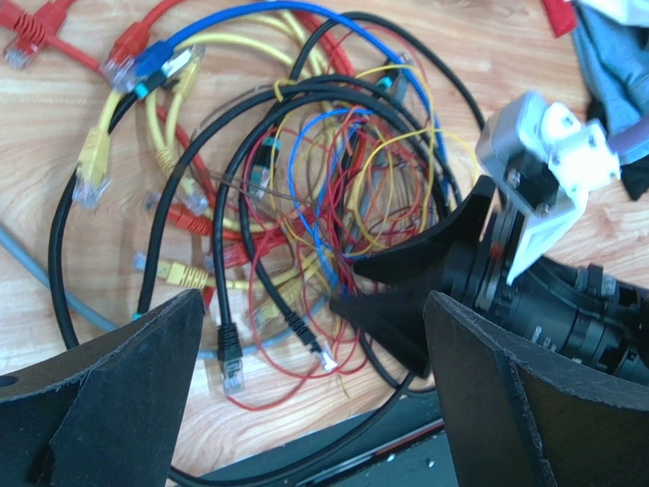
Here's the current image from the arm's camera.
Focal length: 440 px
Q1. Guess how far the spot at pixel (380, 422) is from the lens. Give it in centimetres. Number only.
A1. 34.7

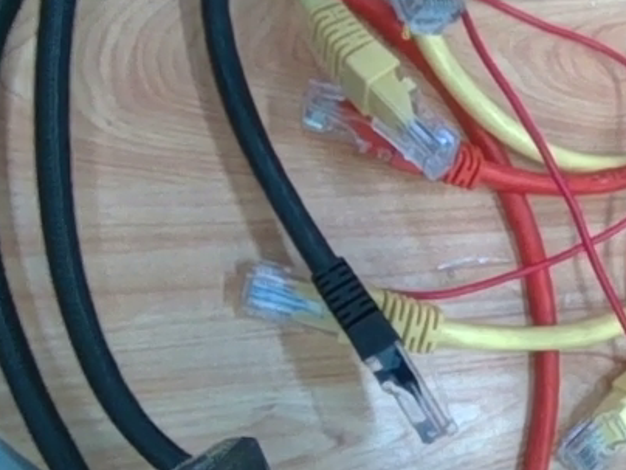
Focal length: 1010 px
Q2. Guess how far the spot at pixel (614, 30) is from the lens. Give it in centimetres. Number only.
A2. 26.5

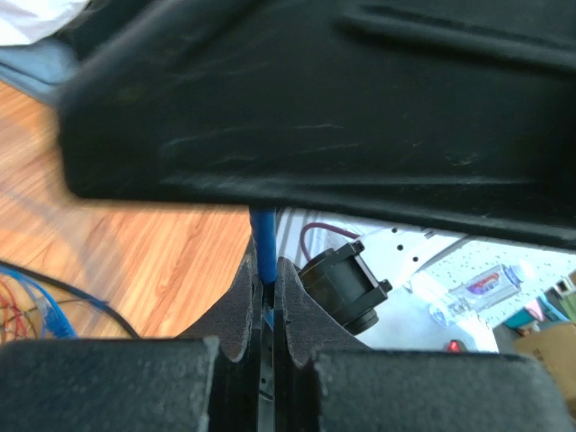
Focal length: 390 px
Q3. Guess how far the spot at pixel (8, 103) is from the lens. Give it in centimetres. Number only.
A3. 41.5

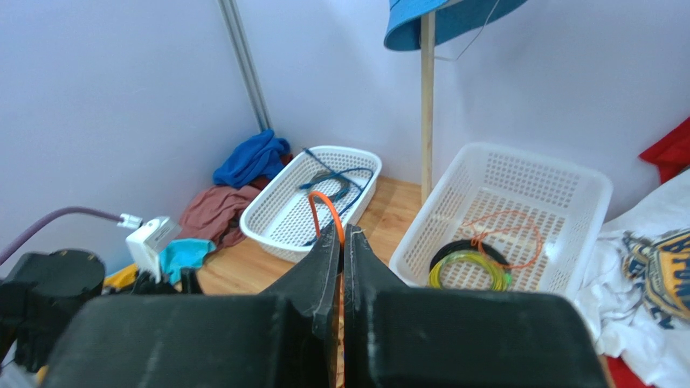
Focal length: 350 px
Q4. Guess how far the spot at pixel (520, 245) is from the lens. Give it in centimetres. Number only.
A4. 66.0

